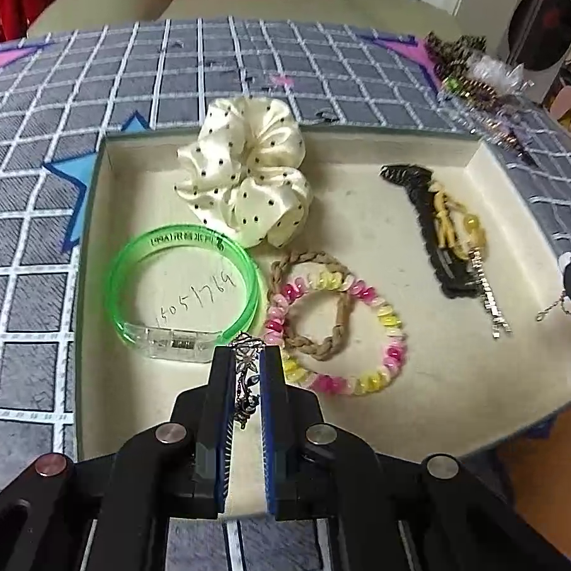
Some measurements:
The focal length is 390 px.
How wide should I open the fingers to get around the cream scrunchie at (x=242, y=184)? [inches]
That'd be about 2.5 in.
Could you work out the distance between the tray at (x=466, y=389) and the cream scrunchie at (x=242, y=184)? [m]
Estimated: 0.163 m.
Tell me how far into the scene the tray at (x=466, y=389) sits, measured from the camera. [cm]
That's 17.9 cm.
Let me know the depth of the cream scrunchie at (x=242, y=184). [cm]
Roughly 19.0 cm from the viewpoint.
